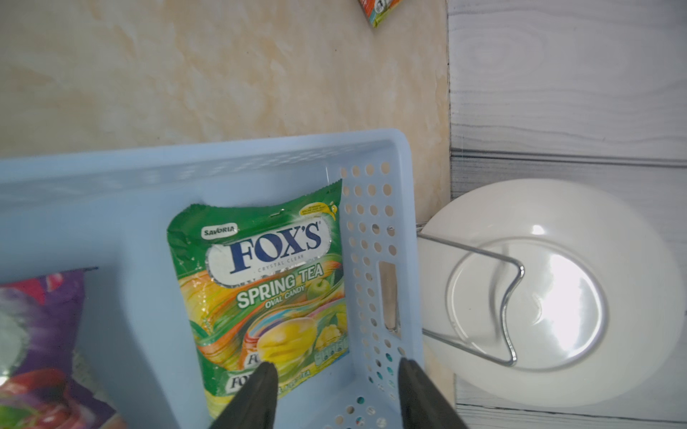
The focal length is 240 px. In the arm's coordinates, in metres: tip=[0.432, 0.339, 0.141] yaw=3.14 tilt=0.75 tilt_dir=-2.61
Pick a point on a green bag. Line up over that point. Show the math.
Green bag: pixel (259, 289)
Going straight down, the gripper lands at: (257, 293)
Gap right in the picture: about 0.002 m
Gap up in the picture: about 0.002 m
Picture right, in the arm's axes = (cos(yaw), sin(yaw)) = (cos(3.14), sin(3.14)) = (-1.000, 0.002)
Picture up, in the arm's axes = (-sin(yaw), cos(yaw)) = (-0.002, -1.000)
Move = gap right * picture right + gap up * picture up = 0.002 * (-1.000, 0.002) + 0.002 * (-0.002, -1.000) = (-0.002, -0.002) m
New position = tip + move = (0.432, 0.339) + (-0.002, -0.002) = (0.430, 0.337) m
Distance to move = sqrt((-0.002)^2 + (-0.002)^2) = 0.003 m
Lined up before the move (within 0.02 m)? 0.003 < 0.02, so yes
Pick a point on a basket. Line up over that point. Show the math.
Basket: pixel (186, 156)
Going straight down, the gripper lands at: (257, 293)
Gap right in the picture: about -0.044 m
Gap up in the picture: about 0.075 m
Picture right, in the arm's axes = (cos(yaw), sin(yaw)) = (cos(3.14), sin(3.14)) = (-1.000, 0.002)
Picture up, in the arm's axes = (-sin(yaw), cos(yaw)) = (-0.002, -1.000)
Move = gap right * picture right + gap up * picture up = -0.044 * (-1.000, 0.002) + 0.075 * (-0.002, -1.000) = (0.044, -0.075) m
New position = tip + move = (0.432, 0.339) + (0.044, -0.075) = (0.476, 0.264) m
Distance to move = sqrt(0.044^2 + (-0.075)^2) = 0.087 m
Lined up before the move (within 0.02 m)? 0.087 >= 0.02, so no
